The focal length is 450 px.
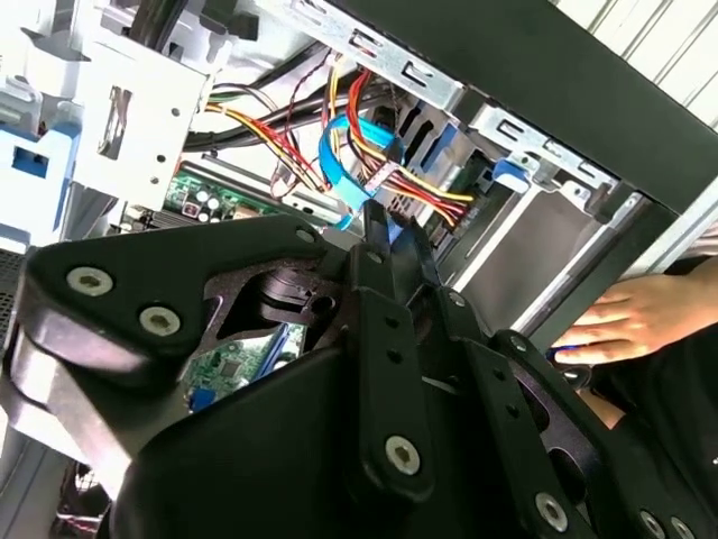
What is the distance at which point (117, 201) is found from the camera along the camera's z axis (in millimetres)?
320

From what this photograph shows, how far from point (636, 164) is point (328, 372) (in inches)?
7.15

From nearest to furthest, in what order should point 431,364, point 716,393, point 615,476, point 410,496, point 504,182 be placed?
point 410,496, point 615,476, point 431,364, point 504,182, point 716,393

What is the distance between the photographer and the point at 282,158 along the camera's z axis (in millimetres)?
266

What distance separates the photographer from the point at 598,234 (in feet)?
0.726

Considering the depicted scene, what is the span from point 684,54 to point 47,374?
1.494 ft

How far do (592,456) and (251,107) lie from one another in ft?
0.974

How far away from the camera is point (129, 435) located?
0.063 m

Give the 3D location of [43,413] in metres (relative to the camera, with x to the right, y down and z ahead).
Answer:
(-0.055, 0.026, 0.077)

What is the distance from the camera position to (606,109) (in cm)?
17.7

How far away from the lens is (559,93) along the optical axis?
171 mm

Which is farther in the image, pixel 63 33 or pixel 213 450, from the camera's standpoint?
pixel 63 33

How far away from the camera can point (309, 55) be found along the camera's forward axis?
0.302 metres

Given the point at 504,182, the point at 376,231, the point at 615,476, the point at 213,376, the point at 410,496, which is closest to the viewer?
the point at 410,496

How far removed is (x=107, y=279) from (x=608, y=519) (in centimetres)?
9.9

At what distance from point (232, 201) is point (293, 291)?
25.2cm

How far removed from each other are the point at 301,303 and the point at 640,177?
0.568 feet

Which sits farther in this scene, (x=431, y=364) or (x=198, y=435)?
(x=431, y=364)

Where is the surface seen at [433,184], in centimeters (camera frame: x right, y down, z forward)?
(3.8, -4.2, 22.3)

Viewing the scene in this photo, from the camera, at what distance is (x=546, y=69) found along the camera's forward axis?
16.5 centimetres

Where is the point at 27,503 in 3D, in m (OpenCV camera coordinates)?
(-0.240, 0.172, 0.321)

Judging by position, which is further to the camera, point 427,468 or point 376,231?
point 376,231

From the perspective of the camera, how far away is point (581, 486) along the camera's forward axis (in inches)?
3.66
